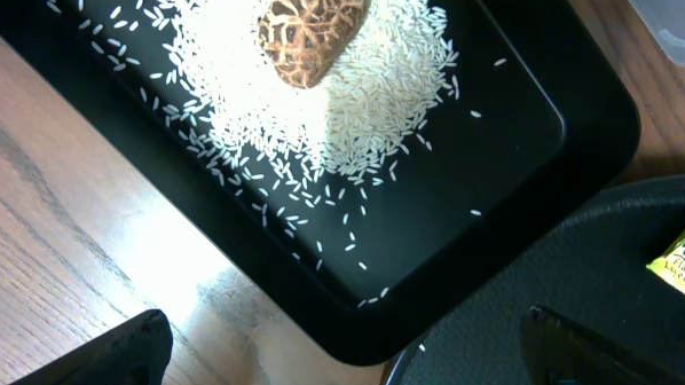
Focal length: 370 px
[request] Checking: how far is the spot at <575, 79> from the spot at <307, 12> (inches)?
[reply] 5.3 inches.
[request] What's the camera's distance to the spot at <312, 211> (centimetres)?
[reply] 21.0 centimetres.
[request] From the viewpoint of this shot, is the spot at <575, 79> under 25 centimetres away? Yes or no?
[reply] Yes.
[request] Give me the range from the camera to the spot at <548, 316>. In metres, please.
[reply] 0.086 metres.
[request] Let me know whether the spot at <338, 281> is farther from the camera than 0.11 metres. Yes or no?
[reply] Yes.
